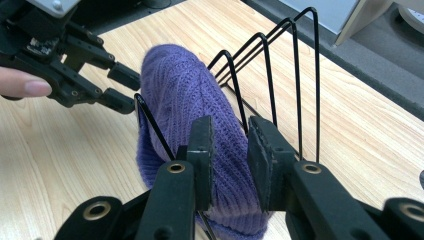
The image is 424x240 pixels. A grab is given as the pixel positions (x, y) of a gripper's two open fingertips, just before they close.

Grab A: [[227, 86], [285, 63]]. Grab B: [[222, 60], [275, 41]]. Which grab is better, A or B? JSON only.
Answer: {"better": "B", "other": "blocked"}

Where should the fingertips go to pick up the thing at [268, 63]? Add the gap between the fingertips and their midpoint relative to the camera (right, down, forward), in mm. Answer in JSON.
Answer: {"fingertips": [[225, 63], [274, 41]], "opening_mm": 58, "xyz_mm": [36, -63, 200]}

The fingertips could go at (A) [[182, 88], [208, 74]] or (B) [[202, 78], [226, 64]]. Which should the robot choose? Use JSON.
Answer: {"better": "B", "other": "finger_hits_object"}

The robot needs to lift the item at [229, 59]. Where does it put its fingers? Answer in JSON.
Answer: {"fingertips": [[214, 97], [237, 72]]}

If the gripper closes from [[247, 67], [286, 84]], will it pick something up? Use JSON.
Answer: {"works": false, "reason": "finger_hits_object"}

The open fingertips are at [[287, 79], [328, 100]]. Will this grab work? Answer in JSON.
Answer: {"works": false, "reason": "misses"}

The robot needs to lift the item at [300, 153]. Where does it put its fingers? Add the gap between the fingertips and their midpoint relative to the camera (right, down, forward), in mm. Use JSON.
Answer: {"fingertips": [[282, 87], [324, 107]], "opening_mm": 47, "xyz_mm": [94, -23, 223]}

